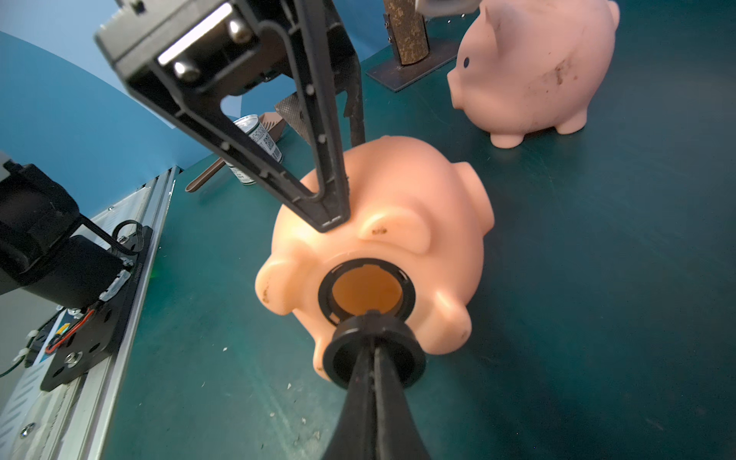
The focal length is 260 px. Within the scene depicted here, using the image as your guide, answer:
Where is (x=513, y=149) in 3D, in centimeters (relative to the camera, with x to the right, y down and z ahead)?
(13.6, -5.7, 24.2)

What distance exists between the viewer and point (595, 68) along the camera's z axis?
19.0 centimetres

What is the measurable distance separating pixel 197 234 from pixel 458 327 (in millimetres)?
354

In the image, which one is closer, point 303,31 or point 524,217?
point 303,31

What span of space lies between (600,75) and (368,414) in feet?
0.866

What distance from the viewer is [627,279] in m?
0.145

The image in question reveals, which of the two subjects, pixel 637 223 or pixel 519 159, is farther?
pixel 519 159

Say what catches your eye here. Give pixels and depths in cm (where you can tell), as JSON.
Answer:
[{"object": "tipped piggy bank", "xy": [398, 207], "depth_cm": 9.8}, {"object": "black ring-shaped plug", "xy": [337, 353]}]

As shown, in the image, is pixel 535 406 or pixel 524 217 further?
pixel 524 217

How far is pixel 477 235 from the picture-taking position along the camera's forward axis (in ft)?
0.386

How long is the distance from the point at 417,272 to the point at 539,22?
0.652ft

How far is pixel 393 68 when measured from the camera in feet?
1.582

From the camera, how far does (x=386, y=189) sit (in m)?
0.106

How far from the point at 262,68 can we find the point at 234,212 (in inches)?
11.73

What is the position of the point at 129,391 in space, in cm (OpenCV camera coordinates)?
(-19.6, 13.5, 21.3)

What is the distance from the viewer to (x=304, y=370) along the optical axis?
0.174 m

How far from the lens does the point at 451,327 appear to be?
0.341ft

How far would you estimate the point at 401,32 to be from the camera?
42.8cm
